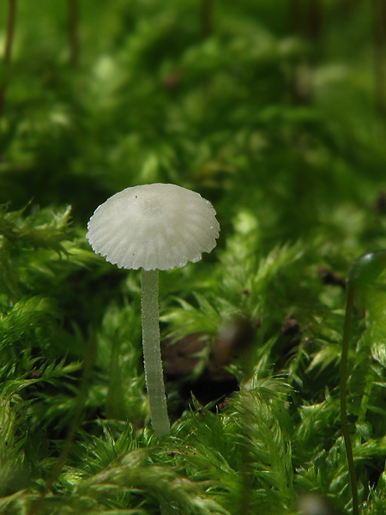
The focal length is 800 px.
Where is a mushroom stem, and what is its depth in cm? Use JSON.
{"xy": [153, 353], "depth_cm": 4.9}
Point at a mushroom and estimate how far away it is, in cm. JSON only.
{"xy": [153, 250], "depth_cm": 4.5}
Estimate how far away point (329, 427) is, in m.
0.051
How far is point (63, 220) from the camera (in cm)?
5.7
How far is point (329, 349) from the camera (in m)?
0.054
